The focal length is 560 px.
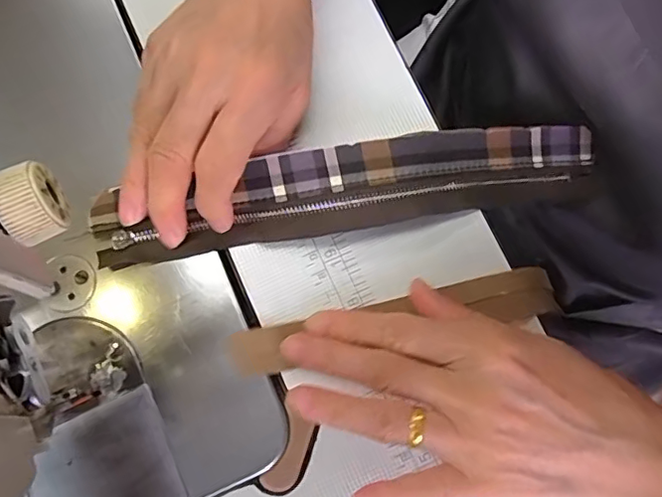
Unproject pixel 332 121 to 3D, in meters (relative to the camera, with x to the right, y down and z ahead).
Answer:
(0.001, -0.069, 0.305)

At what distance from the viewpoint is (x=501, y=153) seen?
0.918 ft

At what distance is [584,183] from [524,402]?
0.13 m

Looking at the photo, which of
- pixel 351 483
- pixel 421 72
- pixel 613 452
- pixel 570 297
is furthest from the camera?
pixel 421 72

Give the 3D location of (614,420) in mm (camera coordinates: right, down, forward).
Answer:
(107, 65, 211)

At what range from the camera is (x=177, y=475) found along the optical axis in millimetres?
247

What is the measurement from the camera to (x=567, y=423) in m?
0.21

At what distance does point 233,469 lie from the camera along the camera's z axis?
24.8 centimetres

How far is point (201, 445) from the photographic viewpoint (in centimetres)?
24.9

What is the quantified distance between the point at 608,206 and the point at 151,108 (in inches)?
8.92

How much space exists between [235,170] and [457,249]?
0.11 meters

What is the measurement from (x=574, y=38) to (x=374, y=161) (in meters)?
0.10

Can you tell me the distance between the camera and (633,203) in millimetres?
272

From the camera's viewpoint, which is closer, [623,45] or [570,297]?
[623,45]

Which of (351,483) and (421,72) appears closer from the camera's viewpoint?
(351,483)

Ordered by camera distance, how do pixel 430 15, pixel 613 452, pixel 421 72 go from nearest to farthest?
pixel 613 452, pixel 421 72, pixel 430 15

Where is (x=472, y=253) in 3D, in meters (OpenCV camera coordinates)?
(0.067, 0.003, 0.265)

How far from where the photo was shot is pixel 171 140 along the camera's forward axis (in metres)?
0.23

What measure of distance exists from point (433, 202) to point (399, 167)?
2.4cm

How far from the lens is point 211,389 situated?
25.5cm

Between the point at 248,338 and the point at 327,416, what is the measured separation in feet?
0.17

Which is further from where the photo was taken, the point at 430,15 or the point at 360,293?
the point at 430,15

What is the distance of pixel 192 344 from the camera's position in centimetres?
26.0
